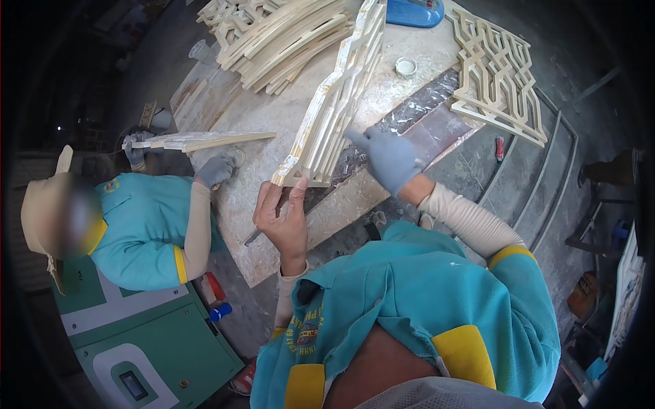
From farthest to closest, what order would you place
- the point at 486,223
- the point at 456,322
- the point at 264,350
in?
the point at 486,223
the point at 264,350
the point at 456,322

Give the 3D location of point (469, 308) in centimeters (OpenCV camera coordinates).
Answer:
(13.9, 10.1, 15.9)

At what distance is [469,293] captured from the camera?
6.87 inches

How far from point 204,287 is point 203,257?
166.2 cm

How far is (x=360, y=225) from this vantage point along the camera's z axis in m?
1.390

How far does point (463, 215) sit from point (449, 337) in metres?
0.223

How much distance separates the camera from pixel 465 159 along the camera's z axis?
1.169m

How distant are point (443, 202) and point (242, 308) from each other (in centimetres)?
203.6

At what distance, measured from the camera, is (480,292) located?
0.172 m

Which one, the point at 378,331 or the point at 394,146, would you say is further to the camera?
the point at 394,146

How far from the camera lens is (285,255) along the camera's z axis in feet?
0.985

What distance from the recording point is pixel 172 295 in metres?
1.372

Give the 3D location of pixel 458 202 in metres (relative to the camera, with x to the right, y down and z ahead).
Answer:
(0.204, -0.010, 0.292)

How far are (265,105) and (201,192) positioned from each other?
0.348m

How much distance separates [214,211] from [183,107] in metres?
0.547

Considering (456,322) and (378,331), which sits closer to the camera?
(456,322)

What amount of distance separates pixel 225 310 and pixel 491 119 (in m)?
2.342

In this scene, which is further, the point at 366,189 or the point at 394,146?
the point at 366,189

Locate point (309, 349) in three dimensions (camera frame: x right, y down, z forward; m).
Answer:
(-0.026, 0.164, 0.202)

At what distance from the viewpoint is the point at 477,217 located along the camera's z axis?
28.0cm

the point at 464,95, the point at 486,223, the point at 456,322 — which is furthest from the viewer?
the point at 464,95

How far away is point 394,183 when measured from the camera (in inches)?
12.63

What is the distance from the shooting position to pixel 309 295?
26.4 cm
